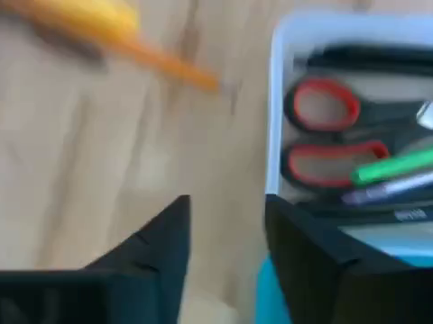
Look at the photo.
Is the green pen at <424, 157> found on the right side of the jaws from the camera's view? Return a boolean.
true
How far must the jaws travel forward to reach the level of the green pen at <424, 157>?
approx. 74 mm
